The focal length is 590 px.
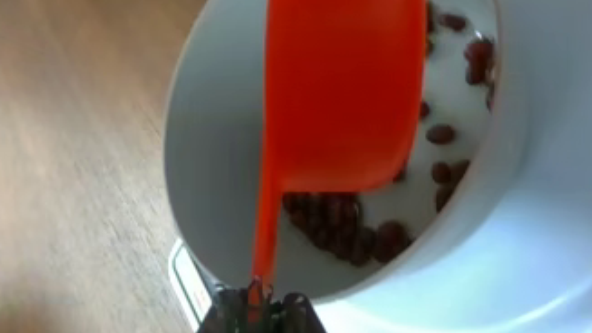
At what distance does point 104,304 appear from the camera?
35.4cm

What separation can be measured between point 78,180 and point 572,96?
334 millimetres

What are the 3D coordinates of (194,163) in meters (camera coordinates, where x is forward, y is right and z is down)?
(0.204, -0.035, -0.001)

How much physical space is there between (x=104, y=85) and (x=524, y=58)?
0.319 m

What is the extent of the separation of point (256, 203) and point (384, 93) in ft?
0.372

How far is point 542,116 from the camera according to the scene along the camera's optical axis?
0.550ft

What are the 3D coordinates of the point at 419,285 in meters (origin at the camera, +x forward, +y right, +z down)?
(0.184, 0.037, 0.035)

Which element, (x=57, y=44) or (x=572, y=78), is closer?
(x=572, y=78)

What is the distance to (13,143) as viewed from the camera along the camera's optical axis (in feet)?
1.619

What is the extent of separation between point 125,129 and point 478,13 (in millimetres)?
268

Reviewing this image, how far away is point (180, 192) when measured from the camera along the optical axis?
0.642ft

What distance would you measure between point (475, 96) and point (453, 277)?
0.055 m

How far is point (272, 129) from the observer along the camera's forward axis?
0.100 meters

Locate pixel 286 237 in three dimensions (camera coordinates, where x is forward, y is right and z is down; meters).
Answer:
(0.202, -0.003, 0.024)

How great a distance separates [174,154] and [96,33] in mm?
284

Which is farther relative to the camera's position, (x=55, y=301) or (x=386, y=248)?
(x=55, y=301)

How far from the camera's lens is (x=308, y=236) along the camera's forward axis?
0.199m

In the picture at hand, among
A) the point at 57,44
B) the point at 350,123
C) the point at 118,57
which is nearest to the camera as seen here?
the point at 350,123

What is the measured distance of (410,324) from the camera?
0.609ft

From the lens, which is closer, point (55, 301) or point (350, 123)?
point (350, 123)

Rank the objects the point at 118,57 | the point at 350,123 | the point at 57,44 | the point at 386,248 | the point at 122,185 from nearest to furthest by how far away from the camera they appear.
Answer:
1. the point at 350,123
2. the point at 386,248
3. the point at 122,185
4. the point at 118,57
5. the point at 57,44

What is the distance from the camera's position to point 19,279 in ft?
1.407

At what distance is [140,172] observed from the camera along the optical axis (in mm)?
361
